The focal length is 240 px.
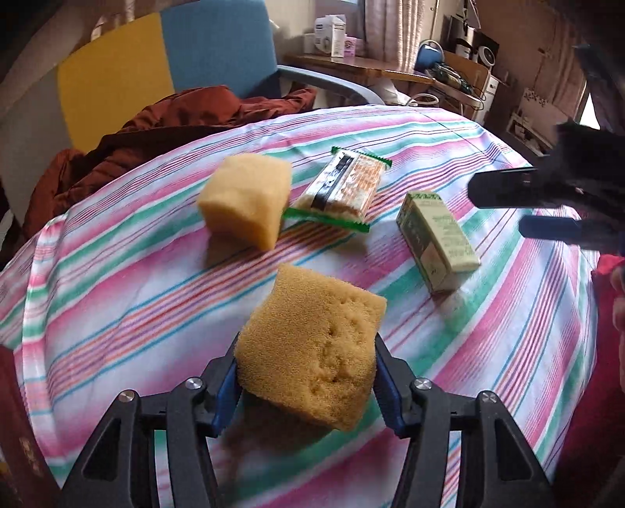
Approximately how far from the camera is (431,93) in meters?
1.12

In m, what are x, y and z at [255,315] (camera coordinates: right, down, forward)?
(-0.022, 0.018, 0.099)

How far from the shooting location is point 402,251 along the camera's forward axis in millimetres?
168

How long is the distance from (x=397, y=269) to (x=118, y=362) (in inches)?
7.80

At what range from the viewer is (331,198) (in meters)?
0.17

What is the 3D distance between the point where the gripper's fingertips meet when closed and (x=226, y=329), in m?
0.05

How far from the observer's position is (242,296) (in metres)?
0.14

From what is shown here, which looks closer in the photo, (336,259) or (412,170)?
(336,259)

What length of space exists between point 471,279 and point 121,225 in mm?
309

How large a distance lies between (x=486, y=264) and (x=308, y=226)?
15.7cm

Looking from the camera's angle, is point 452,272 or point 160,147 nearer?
point 452,272

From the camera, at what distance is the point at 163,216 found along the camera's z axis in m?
0.18

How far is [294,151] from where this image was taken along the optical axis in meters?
0.24

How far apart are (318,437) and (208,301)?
10.1cm

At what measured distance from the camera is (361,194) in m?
0.17

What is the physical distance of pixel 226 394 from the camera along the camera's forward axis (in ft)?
0.25

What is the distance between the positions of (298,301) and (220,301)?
64mm

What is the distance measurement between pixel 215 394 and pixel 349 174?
7.23 inches

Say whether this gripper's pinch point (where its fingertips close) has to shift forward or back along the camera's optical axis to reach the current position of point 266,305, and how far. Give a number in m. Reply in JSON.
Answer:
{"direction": "back", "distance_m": 0.029}

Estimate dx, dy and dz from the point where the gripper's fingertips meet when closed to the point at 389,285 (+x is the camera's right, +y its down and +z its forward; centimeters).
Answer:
(5.4, -2.7, 2.2)

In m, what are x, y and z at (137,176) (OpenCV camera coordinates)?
(-0.204, -0.116, 0.219)

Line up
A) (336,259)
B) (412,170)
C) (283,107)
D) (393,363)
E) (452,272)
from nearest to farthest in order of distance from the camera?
(393,363) → (452,272) → (336,259) → (412,170) → (283,107)

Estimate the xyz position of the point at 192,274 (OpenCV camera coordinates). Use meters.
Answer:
(-0.077, 0.001, 0.150)

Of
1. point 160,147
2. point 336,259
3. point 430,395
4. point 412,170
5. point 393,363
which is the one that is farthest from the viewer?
point 160,147

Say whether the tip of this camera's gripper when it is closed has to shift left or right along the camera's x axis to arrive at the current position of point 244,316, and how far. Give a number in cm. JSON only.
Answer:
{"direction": "left", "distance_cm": 3.7}

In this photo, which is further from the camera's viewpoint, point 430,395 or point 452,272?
point 452,272

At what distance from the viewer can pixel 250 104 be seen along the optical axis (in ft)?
1.24
